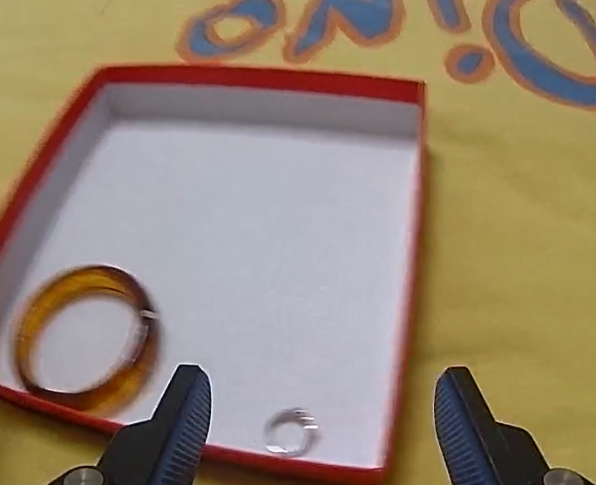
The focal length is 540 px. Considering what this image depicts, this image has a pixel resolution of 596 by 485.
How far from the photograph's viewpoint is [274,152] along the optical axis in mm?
308

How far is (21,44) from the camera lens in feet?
1.397

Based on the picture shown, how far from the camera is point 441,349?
0.216 metres

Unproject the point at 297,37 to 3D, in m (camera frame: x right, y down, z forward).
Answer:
(-0.001, -0.154, 0.384)

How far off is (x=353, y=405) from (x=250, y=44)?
28.0 cm

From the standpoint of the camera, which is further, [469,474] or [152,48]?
[152,48]

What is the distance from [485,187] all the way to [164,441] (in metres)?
0.231

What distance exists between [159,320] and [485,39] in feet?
1.003

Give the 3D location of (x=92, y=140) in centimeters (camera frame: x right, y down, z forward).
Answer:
(-13.0, -6.4, 31.7)

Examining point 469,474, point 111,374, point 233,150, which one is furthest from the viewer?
point 233,150

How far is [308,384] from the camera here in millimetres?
220

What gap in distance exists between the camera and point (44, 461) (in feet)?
0.634

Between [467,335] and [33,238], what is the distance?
0.745 ft

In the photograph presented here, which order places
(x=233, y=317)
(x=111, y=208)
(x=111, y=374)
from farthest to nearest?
(x=111, y=208) → (x=233, y=317) → (x=111, y=374)

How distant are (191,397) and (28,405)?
143 millimetres

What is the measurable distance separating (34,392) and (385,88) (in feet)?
0.777

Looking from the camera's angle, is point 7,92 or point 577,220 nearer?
point 577,220

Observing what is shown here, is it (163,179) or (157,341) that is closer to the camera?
(157,341)

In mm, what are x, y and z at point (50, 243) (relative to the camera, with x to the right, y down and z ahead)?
(-137, 1, 275)

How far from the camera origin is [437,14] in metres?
0.395

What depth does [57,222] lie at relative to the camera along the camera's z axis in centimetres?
28.4

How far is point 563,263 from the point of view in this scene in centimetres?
23.8

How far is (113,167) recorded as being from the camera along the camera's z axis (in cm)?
30.9
